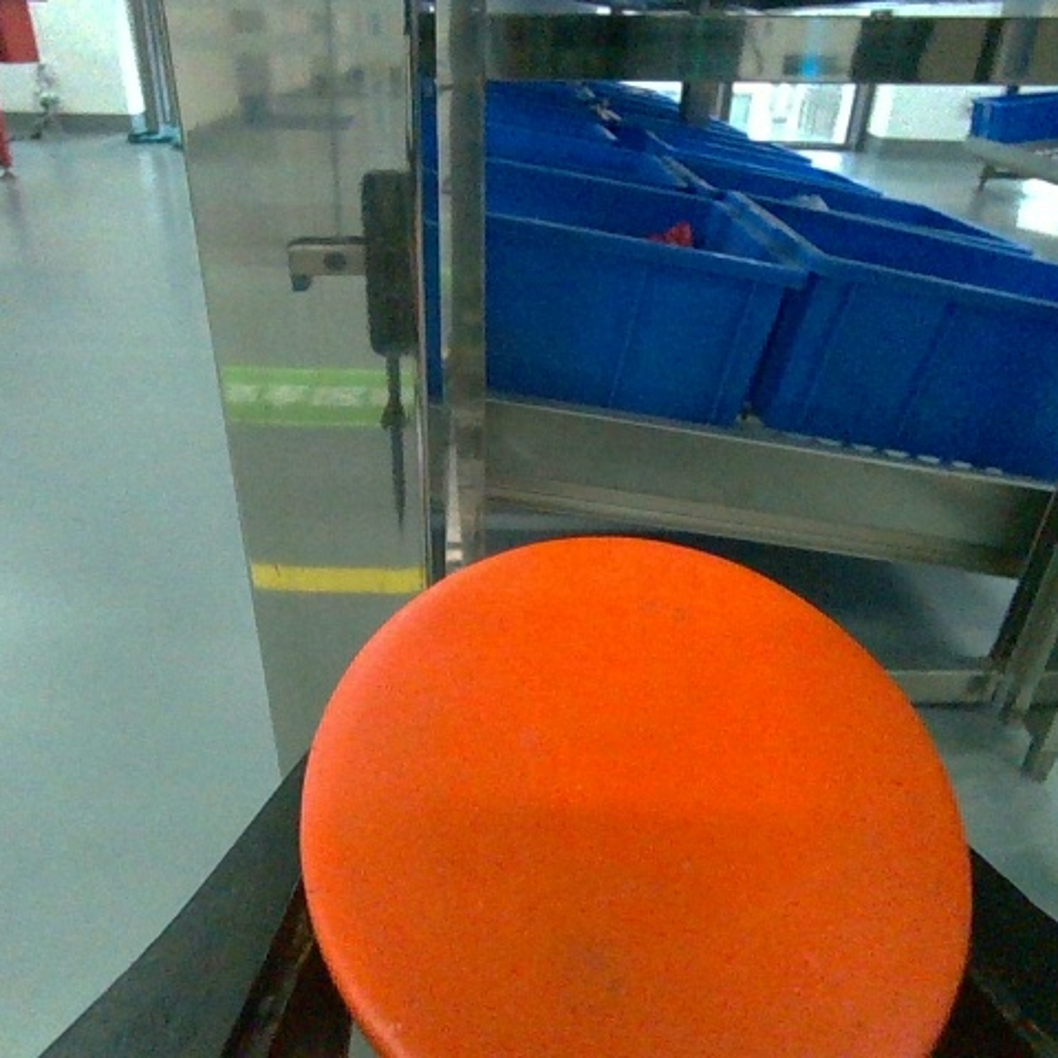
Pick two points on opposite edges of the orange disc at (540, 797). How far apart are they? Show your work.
Real size ≈ 4.9 cm
Endpoints: (305, 797), (953, 797)
Apparent size = 953 - 305 = 648 px
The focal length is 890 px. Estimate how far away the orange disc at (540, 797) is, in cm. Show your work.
Depth = focal length × real size / apparent size = 890 × 4.9 / 648 = 6.7 cm
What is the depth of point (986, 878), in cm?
7.1
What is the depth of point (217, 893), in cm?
6.9
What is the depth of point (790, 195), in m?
1.454
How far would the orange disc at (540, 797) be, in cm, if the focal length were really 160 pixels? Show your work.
Depth = focal length × real size / apparent size = 160 × 4.9 / 648 = 1.2 cm
